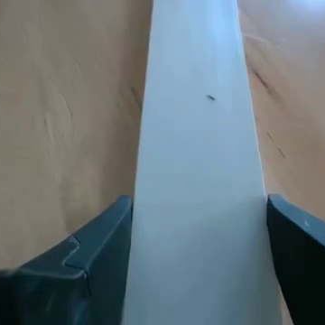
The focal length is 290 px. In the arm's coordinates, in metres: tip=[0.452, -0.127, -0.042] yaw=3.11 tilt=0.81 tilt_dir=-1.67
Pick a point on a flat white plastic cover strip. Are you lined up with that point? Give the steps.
Flat white plastic cover strip: pixel (197, 154)
Where the gripper would land if lowered vertically: (204, 213)
Offset right in the picture ≈ -0.003 m
Offset up in the picture ≈ 0.023 m
Picture right, in the arm's axes = (cos(yaw), sin(yaw)) = (cos(3.11), sin(3.11)) = (-1.000, 0.032)
Picture up, in the arm's axes = (-sin(yaw), cos(yaw)) = (-0.032, -1.000)
Move = offset right × picture right + offset up × picture up = -0.003 × (-1.000, 0.032) + 0.023 × (-0.032, -1.000) = (0.002, -0.023) m
Target = tip + move = (0.452, -0.127) + (0.002, -0.023) = (0.454, -0.150) m
Distance to move = √(0.002² + (-0.023)²) = 0.023 m
Lined up (within 0.02 m)? 0.023 ≥ 0.02, so no
